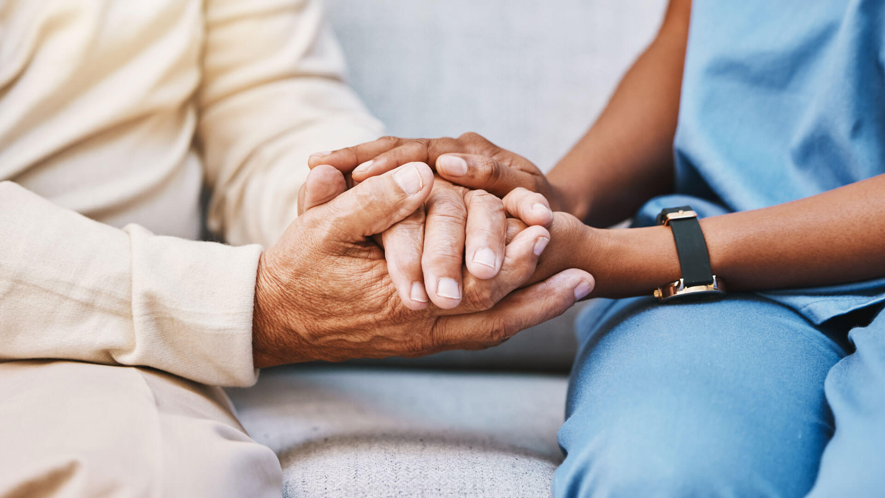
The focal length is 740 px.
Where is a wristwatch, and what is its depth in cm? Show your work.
Location: (688, 258)
Edge pixels: (680, 207), (696, 297)
Size in the image = sqrt((696 - 680)^2 + (297 - 207)^2) = 91 px
True size: about 5.1 cm
Distance = focal length * true size / size in the image = 740 * 5.1 / 91 = 41.5 cm
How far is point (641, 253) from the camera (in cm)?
42.0
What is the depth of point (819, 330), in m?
0.41
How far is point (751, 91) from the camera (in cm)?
47.7
